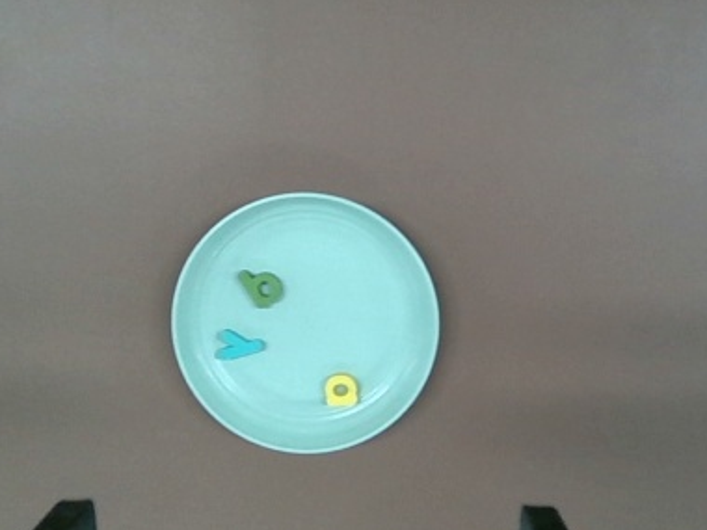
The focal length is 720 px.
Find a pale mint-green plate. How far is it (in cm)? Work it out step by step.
Position in the image: (354, 313)
Opposite edges: (173, 323), (438, 323)
Size in pixels = 438 - 173 = 265 px
Real size ≈ 19.7 cm
Distance = focal length * real size / size in pixels = 720 * 19.7 / 265 = 53.5 cm
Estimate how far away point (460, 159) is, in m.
0.539
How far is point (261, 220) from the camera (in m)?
0.535
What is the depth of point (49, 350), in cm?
56.7
